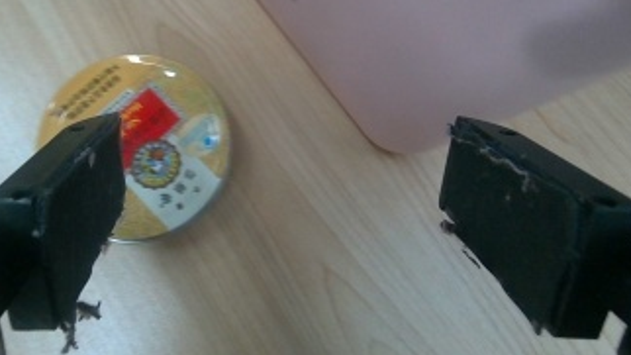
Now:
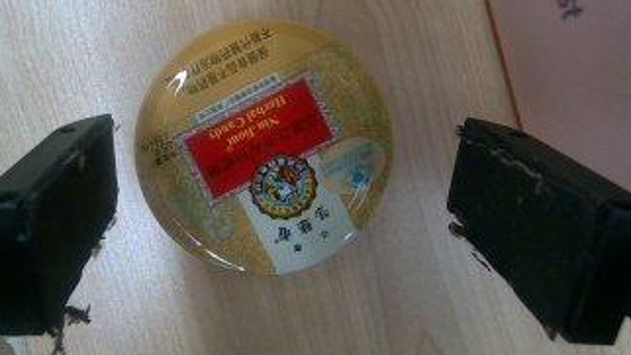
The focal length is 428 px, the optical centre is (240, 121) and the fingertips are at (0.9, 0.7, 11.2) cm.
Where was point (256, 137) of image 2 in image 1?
[127, 135]
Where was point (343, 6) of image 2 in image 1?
[177, 48]
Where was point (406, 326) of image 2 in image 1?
[306, 263]
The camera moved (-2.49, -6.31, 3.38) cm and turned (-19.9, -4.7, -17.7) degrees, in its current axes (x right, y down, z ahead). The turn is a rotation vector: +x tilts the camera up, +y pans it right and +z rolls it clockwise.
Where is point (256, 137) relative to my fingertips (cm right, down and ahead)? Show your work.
In image 1: (127, 135)
Lens distortion: small
With the camera's turn undone = (127, 135) rotated by (19.9, 4.7, 17.7) degrees = (183, -47)
Parallax in y = -47 - 137 = -184 px
Pixels from centre = -47 - 121 = -168 px
Depth = (focal length × move down - pixels from centre × move ahead) / parallax = (428 × (-6.31) - (-168) × 3.38) / (-184) = (-2700.68 - (-567.84)) / (-184) = -2132.84 / (-184) = 11.6 cm
Right of the camera = (x - centre x) × depth / focal length = (256 - 240) × 11.6 / 428 = 0.4 cm
Down from the camera = (y - centre y) × depth / focal length = (137 - 121) × 11.6 / 428 = 0.4 cm
Offset = (right, down, depth) - fingertips = (0.4, 0.4, 11.6) - (0.9, 0.7, 11.2) = (-0.5, -0.3, 0.4) cm
Between the fingers? yes
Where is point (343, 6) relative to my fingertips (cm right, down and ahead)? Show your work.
In image 1: (177, 48)
Lens distortion: small
With the camera's turn undone = (177, 48) rotated by (19.9, 4.7, 17.7) degrees = (260, -132)
Parallax in y = -132 - 6 = -138 px
Pixels from centre = -132 - 121 = -253 px
Depth = (focal length × move down - pixels from centre × move ahead) / parallax = (428 × (-6.31) - (-253) × 3.38) / (-138) = (-2700.68 - (-855.14)) / (-138) = -1845.54 / (-138) = 13.4 cm
Right of the camera = (x - centre x) × depth / focal length = (343 - 240) × 13.4 / 428 = 3.2 cm
Down from the camera = (y - centre y) × depth / focal length = (6 - 121) × 13.4 / 428 = -3.6 cm
Offset = (right, down, depth) - fingertips = (3.2, -3.6, 13.4) - (0.9, 0.7, 11.2) = (2.3, -4.3, 2.2) cm
Between the fingers? no
